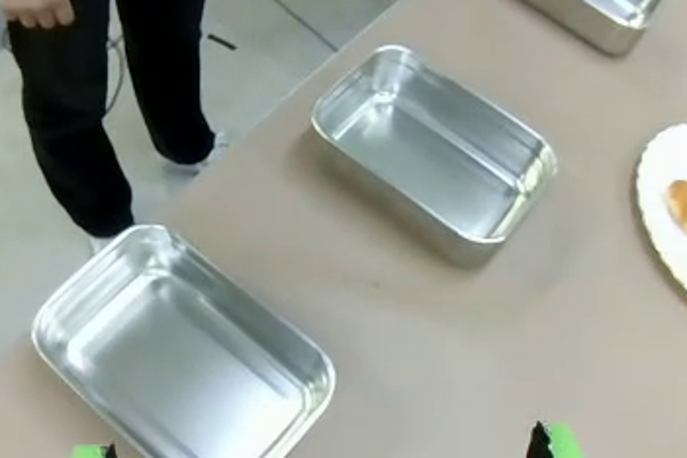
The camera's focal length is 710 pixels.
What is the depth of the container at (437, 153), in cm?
58.8
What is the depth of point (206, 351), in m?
0.509
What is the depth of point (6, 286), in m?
1.528
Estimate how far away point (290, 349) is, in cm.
48.0
